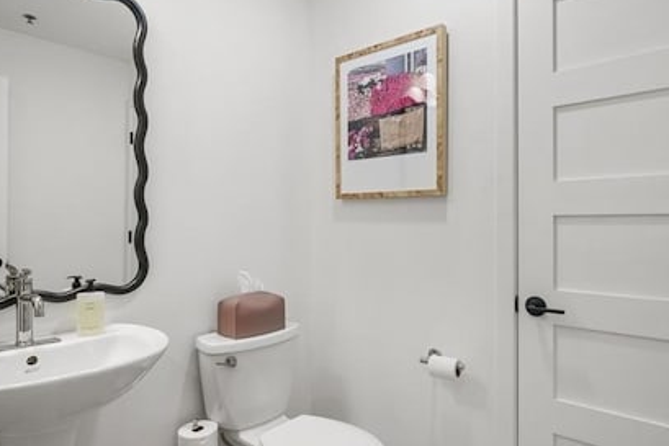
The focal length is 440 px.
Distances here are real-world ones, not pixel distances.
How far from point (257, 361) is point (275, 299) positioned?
25 cm

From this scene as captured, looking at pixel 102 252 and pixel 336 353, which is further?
pixel 336 353

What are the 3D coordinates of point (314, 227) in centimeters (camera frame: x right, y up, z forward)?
(-9, -2, 218)

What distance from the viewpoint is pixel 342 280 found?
2.07 meters

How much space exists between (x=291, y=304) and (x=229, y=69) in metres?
1.10

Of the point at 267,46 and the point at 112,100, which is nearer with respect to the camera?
the point at 112,100

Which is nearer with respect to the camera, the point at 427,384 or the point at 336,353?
the point at 427,384

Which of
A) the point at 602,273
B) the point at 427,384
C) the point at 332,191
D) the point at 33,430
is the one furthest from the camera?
the point at 332,191

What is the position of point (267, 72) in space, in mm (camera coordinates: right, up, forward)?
(-304, 688, 2026)

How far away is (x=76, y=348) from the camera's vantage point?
1329 millimetres

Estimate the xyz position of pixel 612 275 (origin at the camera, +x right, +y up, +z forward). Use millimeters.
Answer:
(857, -160, 1349)

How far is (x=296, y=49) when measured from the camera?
2.15 metres

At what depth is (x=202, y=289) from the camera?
1.77m

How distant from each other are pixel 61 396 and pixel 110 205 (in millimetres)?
694

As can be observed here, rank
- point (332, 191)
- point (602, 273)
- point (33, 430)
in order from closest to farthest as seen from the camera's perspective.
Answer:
point (33, 430) < point (602, 273) < point (332, 191)

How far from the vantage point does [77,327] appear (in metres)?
1.42

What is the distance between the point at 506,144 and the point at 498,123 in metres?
0.08

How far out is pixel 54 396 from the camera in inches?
40.3

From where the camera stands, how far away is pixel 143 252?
1579mm

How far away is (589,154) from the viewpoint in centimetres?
139

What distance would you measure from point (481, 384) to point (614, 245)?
2.20 ft

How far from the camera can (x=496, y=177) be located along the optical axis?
156 cm

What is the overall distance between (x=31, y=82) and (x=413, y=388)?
5.71 ft
